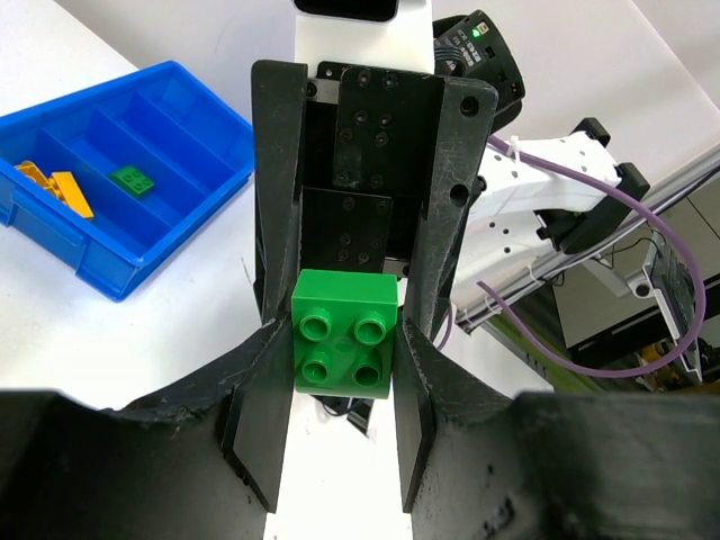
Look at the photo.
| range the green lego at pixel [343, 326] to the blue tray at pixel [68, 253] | 44.6 cm |
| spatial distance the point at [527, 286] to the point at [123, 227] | 65.8 cm |
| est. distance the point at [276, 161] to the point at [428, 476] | 12.9 cm |
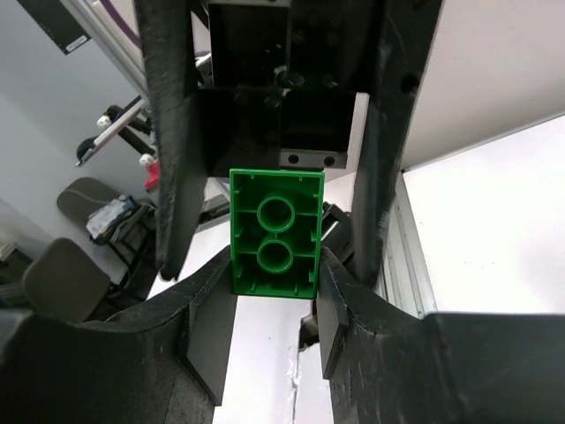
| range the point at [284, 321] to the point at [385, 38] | 53.7 cm |
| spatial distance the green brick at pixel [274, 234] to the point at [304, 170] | 8.2 cm |
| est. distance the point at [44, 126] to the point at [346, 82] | 289.4 cm |
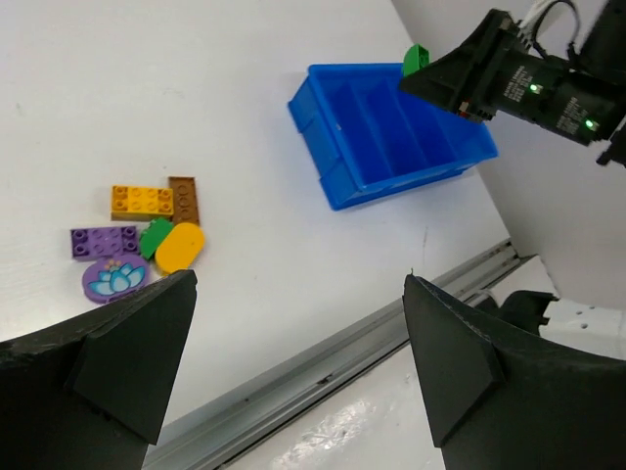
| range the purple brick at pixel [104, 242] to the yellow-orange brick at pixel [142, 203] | 5.7 cm |
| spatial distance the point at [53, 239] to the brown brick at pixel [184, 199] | 14.3 cm |
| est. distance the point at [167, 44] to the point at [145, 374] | 54.8 cm |
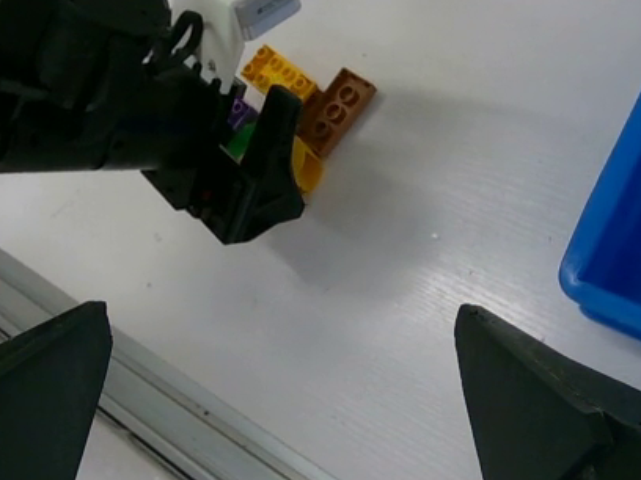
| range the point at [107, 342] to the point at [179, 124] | 20.3 cm |
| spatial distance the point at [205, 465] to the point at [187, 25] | 30.6 cm |
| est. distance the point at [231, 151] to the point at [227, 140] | 1.0 cm |
